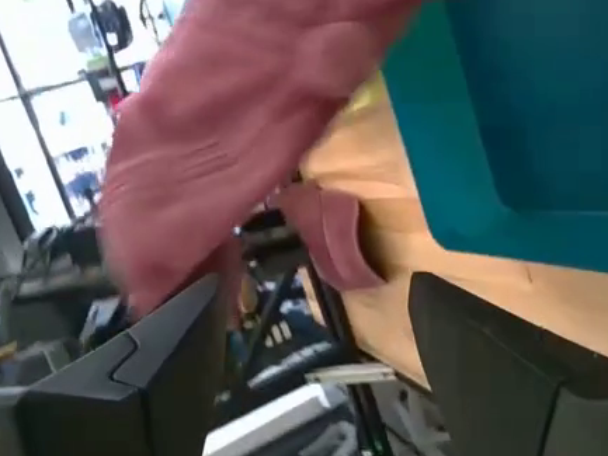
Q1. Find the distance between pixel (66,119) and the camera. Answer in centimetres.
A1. approx. 403.5 centimetres

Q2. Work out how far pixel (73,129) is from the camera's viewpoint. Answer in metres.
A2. approx. 4.064 metres

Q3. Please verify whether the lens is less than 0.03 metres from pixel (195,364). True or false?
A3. false

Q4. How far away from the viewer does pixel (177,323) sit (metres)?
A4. approx. 0.077 metres

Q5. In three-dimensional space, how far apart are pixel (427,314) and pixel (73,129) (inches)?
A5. approx. 180.8 inches

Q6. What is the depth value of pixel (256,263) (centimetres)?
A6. approx. 30.1 centimetres

